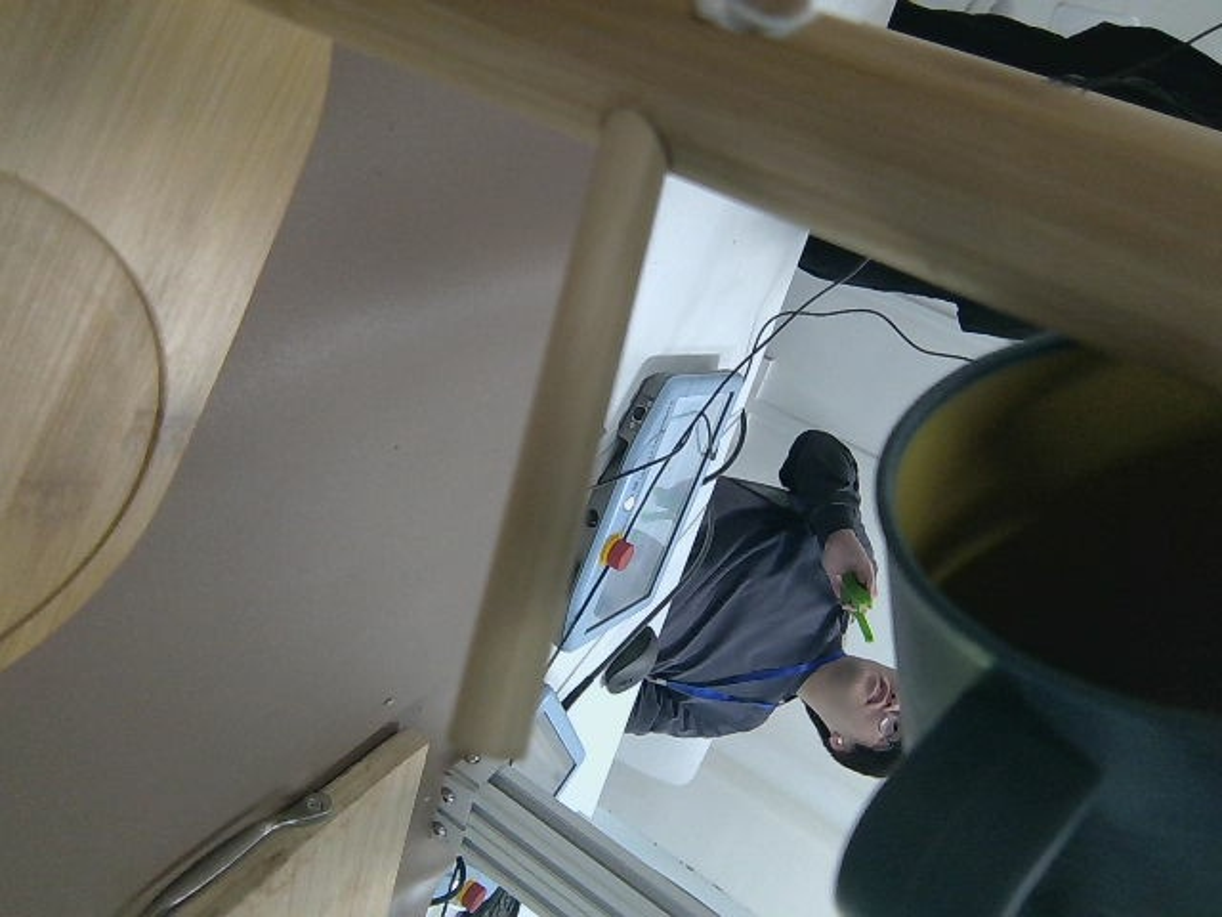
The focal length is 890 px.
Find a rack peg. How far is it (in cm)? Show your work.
Location: (554, 442)
Edge pixels: (484, 755), (645, 124)
Apparent size = √((645 − 484)² + (755 − 124)²) = 651 px
Physical size ≈ 8.5 cm
Depth = focal length × physical size ÷ apparent size = 890 × 8.5 ÷ 651 = 11.6 cm
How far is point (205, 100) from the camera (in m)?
0.189
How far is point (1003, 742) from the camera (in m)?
0.098
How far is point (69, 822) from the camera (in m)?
0.272
